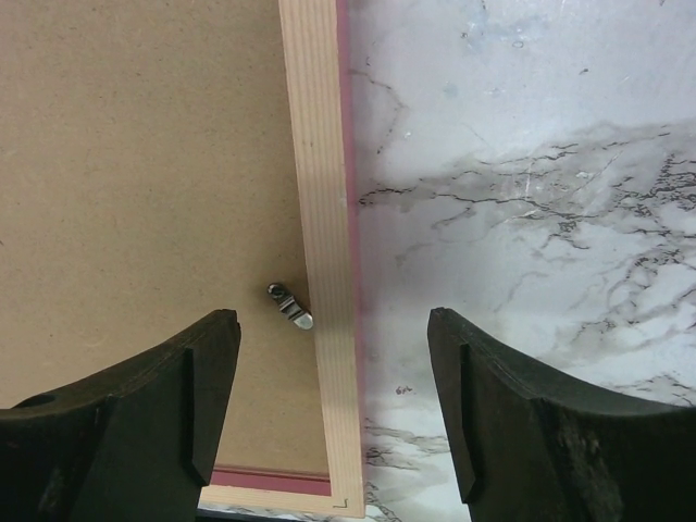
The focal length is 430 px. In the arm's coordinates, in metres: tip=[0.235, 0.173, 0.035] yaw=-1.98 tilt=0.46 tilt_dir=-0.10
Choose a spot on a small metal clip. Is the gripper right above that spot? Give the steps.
Small metal clip: pixel (294, 310)
Where the gripper would land: (338, 306)
Gap right in the picture ≈ -0.020 m
Gap up in the picture ≈ -0.009 m
Picture right, in the arm's axes = (cos(yaw), sin(yaw)) = (cos(-1.98), sin(-1.98)) = (-0.398, -0.917)
Picture up, in the arm's axes = (-sin(yaw), cos(yaw)) = (0.917, -0.398)
Move = gap right × picture right + gap up × picture up = -0.020 × (-0.398, -0.917) + (-0.009) × (0.917, -0.398) = (0.000, 0.022) m
New position = tip + move = (0.235, 0.173) + (0.000, 0.022) = (0.235, 0.195) m
Distance to move = √(0.000² + 0.022²) = 0.022 m
Lined up (within 0.02 m)? 0.022 ≥ 0.02, so no
